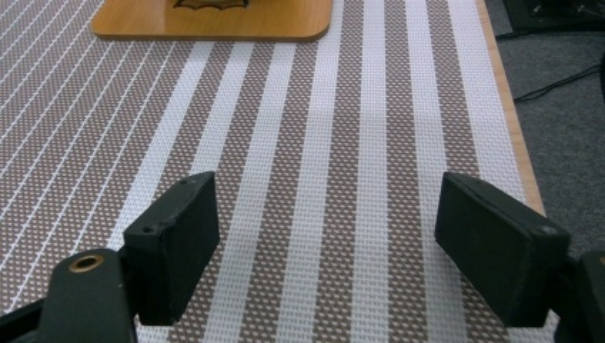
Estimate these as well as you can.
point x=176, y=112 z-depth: 15 centimetres
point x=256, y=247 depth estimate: 11 centimetres
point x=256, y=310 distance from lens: 10 centimetres
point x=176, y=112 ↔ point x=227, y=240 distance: 7 centimetres
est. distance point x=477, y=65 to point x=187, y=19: 15 centimetres
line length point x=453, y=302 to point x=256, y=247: 7 centimetres
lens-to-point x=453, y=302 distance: 10 centimetres
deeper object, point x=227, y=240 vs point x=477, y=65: point x=477, y=65
